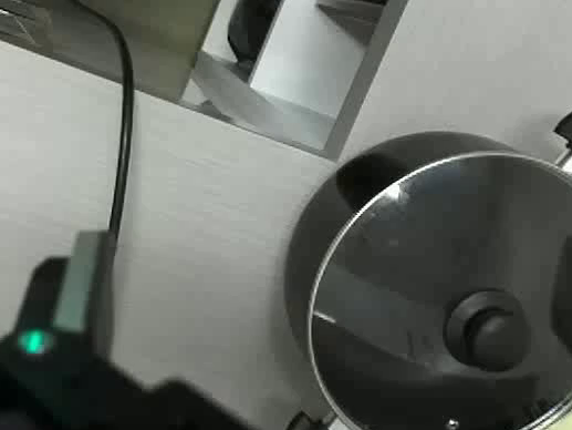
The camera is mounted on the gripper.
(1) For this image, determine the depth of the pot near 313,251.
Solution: about 62.7 centimetres
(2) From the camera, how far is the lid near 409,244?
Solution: about 64.8 centimetres
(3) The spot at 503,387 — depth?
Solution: about 72.9 centimetres
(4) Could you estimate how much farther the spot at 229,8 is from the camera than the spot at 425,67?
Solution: about 85.0 centimetres
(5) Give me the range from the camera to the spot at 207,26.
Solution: about 159.4 centimetres
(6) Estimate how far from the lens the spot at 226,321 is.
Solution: about 72.1 centimetres
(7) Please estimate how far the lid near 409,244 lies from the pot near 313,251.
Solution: about 7.7 centimetres
